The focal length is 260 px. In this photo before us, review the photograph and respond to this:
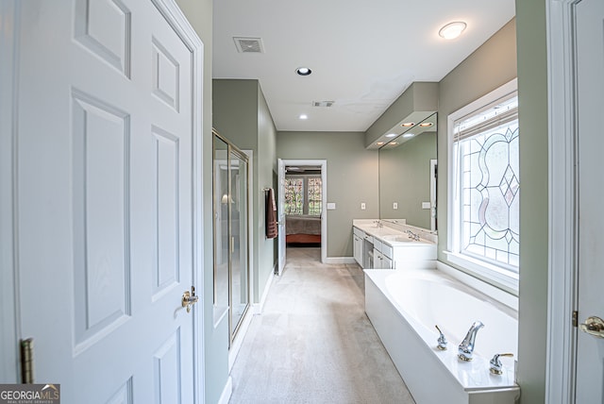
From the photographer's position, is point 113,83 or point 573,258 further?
point 573,258

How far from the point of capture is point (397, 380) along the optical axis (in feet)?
6.25

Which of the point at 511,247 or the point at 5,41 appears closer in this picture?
the point at 5,41

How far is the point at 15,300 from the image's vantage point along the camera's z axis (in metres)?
0.46

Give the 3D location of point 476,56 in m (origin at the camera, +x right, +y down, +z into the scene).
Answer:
(1.55, -1.30, 2.34)

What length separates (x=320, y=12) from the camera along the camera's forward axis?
6.19 ft

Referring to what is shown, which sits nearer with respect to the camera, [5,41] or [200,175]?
[5,41]

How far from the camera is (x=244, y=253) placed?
2.88m

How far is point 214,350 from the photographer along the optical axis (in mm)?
1521

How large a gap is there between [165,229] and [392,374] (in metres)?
1.96

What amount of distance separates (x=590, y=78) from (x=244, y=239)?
2.71 meters

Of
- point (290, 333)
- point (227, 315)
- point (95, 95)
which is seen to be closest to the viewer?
point (95, 95)

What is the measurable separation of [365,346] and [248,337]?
1102mm

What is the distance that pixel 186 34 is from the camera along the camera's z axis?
44.3 inches

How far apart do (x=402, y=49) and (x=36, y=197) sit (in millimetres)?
2718

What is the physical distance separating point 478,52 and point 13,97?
2.98 m

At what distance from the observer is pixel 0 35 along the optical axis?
431mm

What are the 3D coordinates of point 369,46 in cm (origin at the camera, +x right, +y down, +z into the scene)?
(60, -138, 233)

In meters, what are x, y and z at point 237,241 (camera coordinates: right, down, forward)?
(-0.66, 0.40, 2.66)

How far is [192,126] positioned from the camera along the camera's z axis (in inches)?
47.8

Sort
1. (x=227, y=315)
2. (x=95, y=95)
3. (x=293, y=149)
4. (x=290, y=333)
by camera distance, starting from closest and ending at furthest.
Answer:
(x=95, y=95), (x=227, y=315), (x=290, y=333), (x=293, y=149)

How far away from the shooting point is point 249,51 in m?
2.39

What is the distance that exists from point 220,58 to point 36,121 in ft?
7.85
